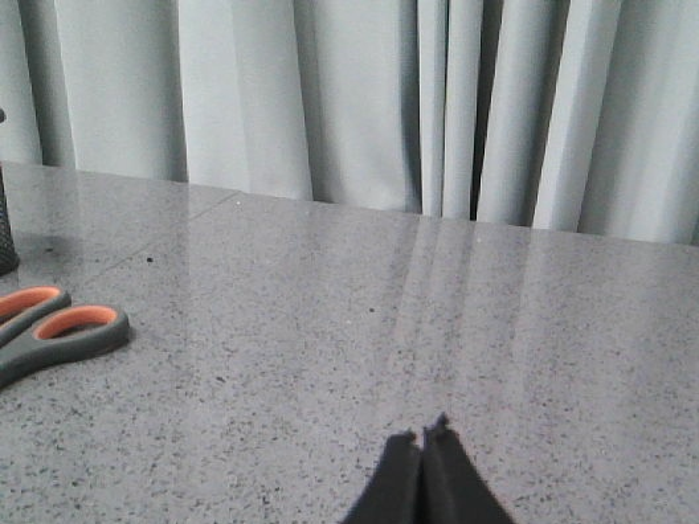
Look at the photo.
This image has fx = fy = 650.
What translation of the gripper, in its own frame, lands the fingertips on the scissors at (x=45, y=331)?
19.4 centimetres to the left; 6.0 centimetres down; 21.3 centimetres forward
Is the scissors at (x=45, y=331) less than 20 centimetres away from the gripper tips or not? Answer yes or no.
No
